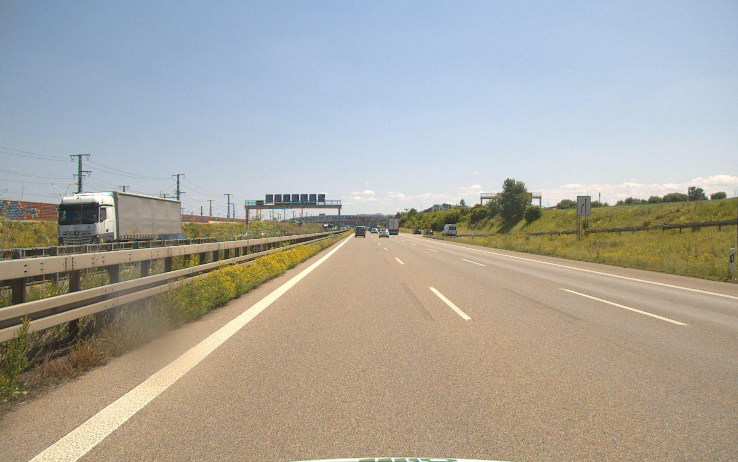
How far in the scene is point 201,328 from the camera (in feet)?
30.7

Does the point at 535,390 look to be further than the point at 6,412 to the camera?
Yes

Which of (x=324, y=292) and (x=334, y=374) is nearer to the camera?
(x=334, y=374)

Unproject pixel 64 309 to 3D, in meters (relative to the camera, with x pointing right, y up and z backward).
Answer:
(-3.58, -0.90, -7.16)

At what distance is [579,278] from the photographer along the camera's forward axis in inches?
806

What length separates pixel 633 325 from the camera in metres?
10.3

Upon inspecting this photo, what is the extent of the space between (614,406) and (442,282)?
12.7 meters

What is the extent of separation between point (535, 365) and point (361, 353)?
6.87 ft

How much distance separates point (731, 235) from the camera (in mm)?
35589

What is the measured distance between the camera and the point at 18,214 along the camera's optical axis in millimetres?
68106

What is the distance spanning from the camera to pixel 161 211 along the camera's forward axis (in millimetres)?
47007

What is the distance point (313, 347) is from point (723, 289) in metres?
13.9

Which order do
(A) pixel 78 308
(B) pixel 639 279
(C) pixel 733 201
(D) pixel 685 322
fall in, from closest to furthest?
(A) pixel 78 308, (D) pixel 685 322, (B) pixel 639 279, (C) pixel 733 201

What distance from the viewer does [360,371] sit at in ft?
21.8

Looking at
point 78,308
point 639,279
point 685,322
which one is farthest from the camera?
point 639,279

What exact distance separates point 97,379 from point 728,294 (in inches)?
602

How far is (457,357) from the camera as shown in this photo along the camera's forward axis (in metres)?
7.49

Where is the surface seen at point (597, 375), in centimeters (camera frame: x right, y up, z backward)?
(237, -150, -662)

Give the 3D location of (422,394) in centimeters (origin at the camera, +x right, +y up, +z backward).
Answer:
(45, -149, -582)

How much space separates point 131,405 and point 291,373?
1730 mm

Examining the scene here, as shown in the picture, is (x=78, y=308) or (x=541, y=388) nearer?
(x=541, y=388)

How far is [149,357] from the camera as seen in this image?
7226mm

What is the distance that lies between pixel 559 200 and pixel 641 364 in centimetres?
5006
